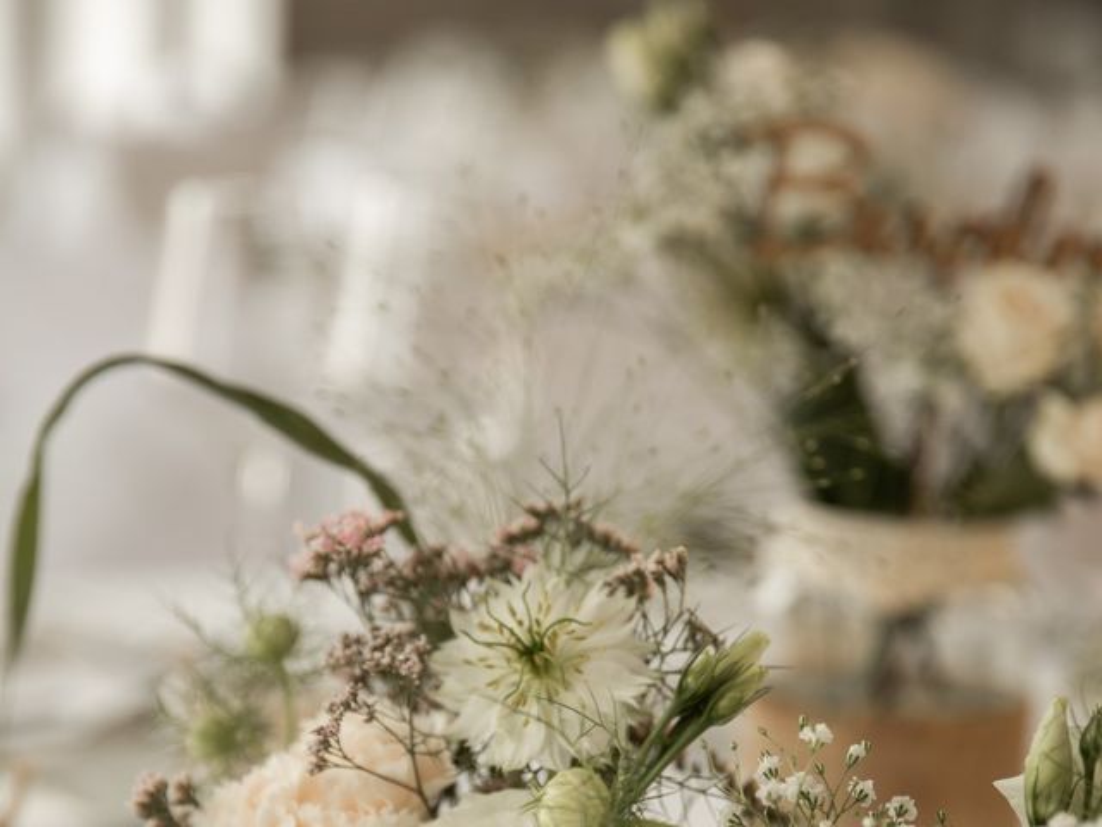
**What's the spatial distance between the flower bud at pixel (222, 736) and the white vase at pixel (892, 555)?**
31.0 centimetres

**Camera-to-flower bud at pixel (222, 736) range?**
64.6 centimetres

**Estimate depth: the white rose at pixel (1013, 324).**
86.3 centimetres

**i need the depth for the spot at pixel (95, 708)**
93.8 centimetres

